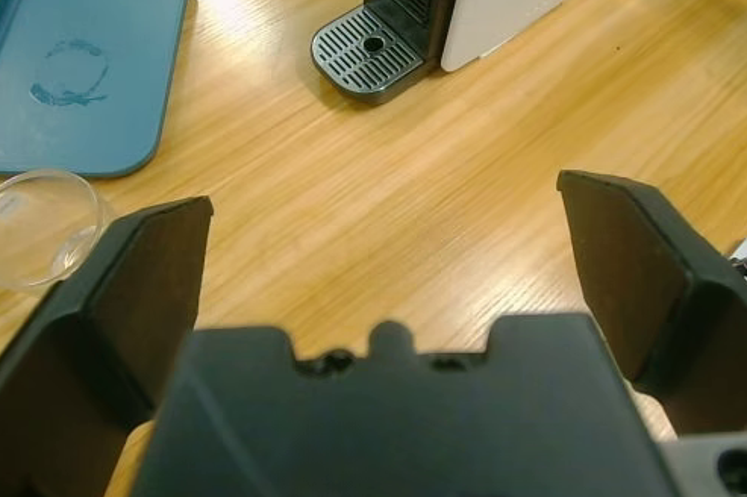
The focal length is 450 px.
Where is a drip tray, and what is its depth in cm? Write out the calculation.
Pixel: (359, 50)
Endpoints: (330, 23), (399, 92)
Apparent size = sqrt((399 - 330)^2 + (92 - 23)^2) = 98 px
Real size: about 8.8 cm
Depth = focal length * real size / apparent size = 450 * 8.8 / 98 = 40.4 cm
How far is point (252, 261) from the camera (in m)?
0.340
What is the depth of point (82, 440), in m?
0.075
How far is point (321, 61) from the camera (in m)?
0.383
